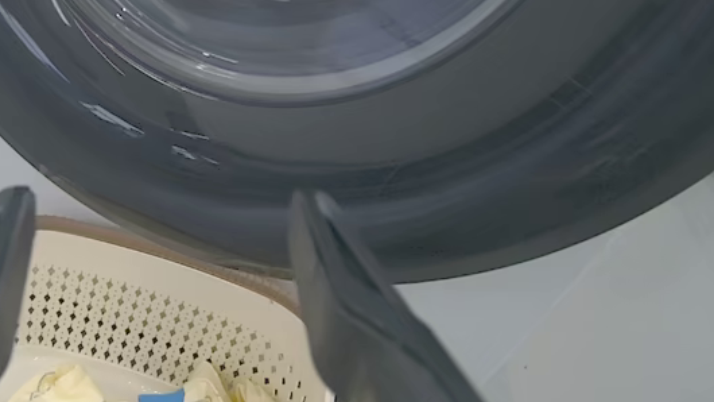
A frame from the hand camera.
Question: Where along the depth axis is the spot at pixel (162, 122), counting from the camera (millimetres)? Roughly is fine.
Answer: 417 millimetres

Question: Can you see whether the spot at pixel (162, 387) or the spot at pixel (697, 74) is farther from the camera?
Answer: the spot at pixel (162, 387)

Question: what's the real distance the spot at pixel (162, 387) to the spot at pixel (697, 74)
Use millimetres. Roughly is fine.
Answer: 445 millimetres

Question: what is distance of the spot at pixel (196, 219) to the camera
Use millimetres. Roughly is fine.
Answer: 443 millimetres

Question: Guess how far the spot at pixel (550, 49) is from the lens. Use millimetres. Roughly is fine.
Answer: 372 millimetres

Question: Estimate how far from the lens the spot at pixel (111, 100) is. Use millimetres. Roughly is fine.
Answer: 408 millimetres

